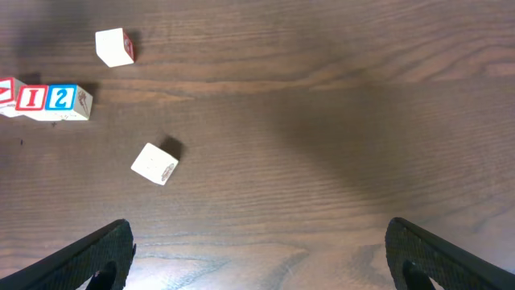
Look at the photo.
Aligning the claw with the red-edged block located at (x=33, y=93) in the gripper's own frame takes twenty-three centimetres left and one centimetre up.
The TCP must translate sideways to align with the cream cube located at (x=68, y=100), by twenty centimetres left.
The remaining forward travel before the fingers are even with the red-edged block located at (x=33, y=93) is twenty centimetres.
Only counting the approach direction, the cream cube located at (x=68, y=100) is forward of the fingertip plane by nineteen centimetres.
